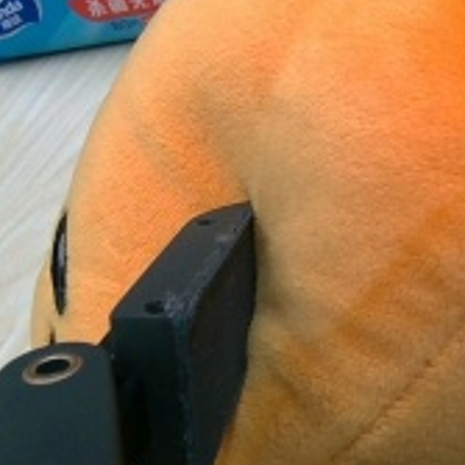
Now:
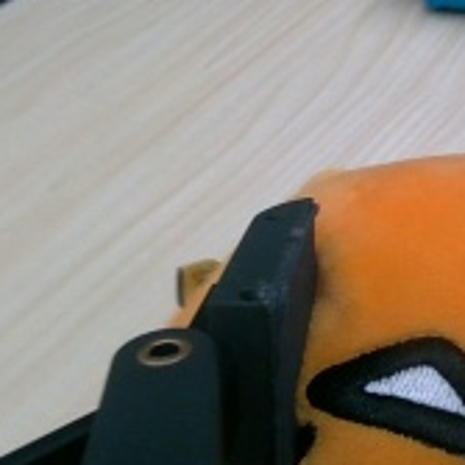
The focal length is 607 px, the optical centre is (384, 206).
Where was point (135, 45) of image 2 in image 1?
out of view
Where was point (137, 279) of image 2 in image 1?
out of view
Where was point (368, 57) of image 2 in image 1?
out of view
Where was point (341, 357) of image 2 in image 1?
moved
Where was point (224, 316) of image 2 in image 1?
on the gripper
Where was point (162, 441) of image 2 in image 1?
on the gripper
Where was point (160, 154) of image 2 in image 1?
out of view
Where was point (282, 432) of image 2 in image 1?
on the gripper
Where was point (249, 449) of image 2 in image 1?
on the gripper
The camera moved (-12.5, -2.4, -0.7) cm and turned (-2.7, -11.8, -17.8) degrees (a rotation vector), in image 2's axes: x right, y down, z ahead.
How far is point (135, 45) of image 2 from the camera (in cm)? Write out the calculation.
In image 1: out of view, so can't triangulate
Depth by eye: about 34.2 cm
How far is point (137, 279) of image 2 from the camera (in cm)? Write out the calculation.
In image 1: out of view, so can't triangulate
Depth by eye: about 23.4 cm
